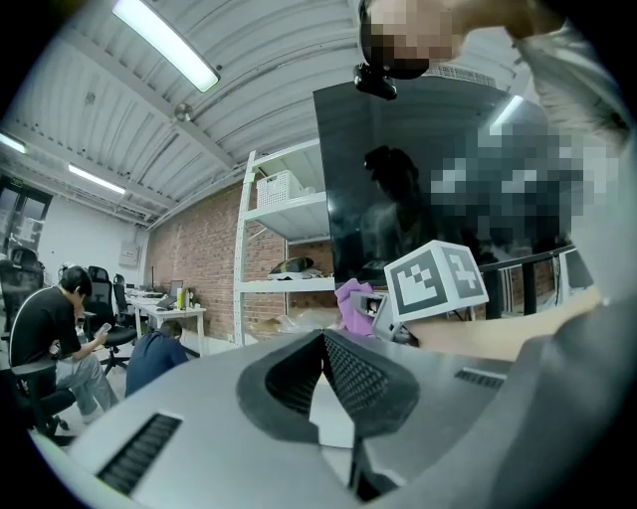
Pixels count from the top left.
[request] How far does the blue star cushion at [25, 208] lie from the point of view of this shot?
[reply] I don't see the blue star cushion anywhere in the frame.
[request] Could you estimate how far the TV at [428, 169] is from the camera?
[reply] Depth: 10.4 in.
[request] Say the depth of the spot at [192, 239].
[reply] Somewhere near 79.3 in.
[request] Tell me the distance between the spot at [297, 319] and the spot at [237, 344].
[reply] About 14.1 in apart.
